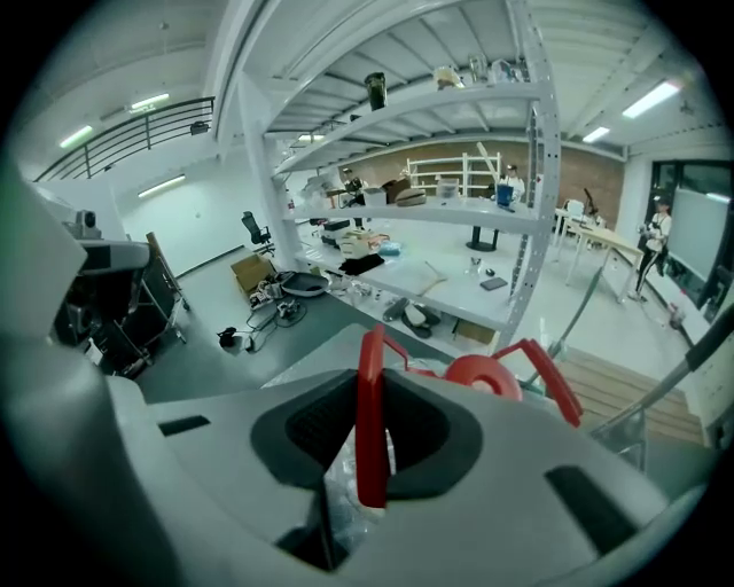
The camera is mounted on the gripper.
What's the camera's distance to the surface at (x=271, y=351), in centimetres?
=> 107 centimetres
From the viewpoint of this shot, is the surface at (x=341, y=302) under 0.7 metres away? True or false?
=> false
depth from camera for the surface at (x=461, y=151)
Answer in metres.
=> 3.92 metres
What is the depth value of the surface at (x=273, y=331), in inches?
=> 48 inches
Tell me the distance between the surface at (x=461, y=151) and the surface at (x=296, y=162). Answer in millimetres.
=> 5287 millimetres
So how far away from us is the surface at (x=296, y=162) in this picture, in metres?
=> 1.04 metres
